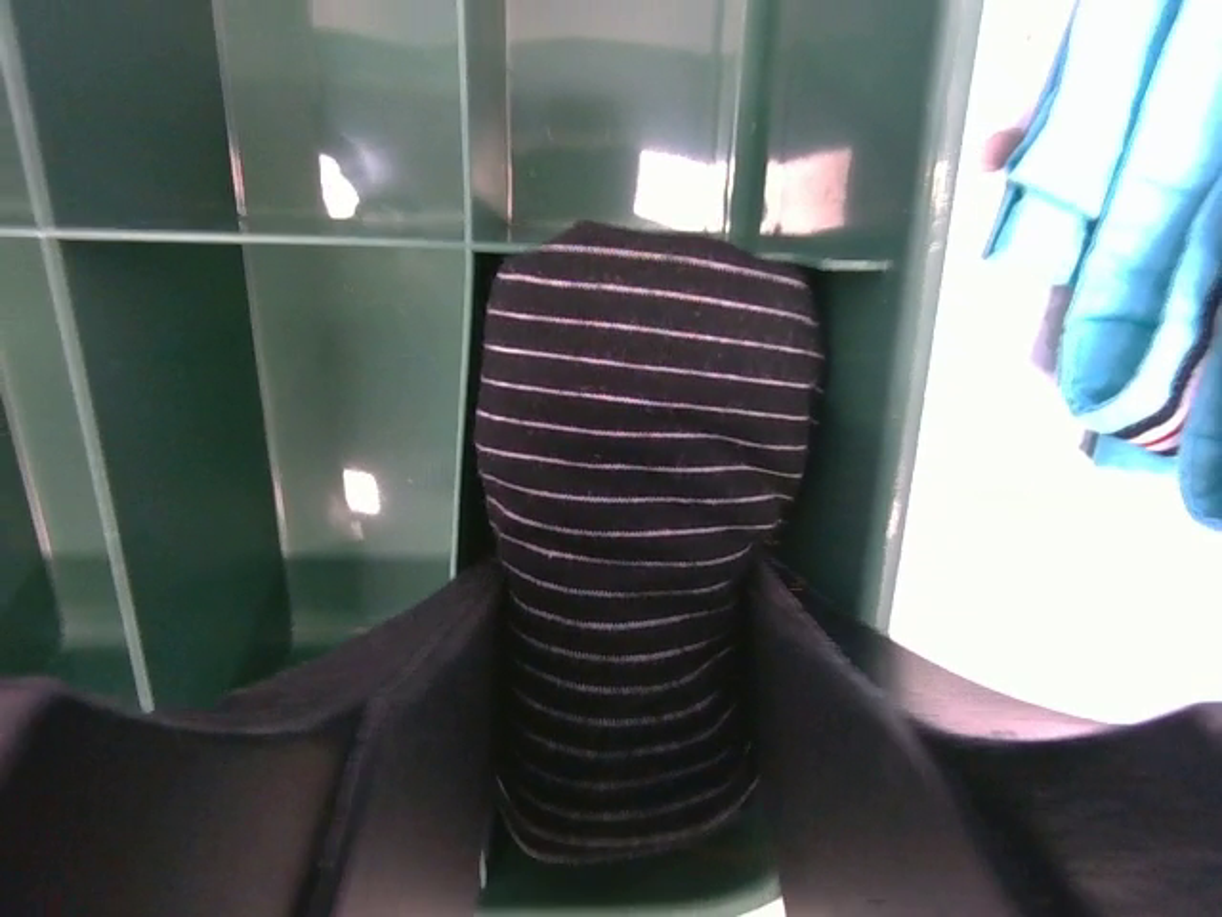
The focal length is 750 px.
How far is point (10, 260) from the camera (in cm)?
16.4
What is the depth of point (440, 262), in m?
0.171
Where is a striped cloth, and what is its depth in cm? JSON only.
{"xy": [655, 362], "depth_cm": 11.1}
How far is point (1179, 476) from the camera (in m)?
0.166
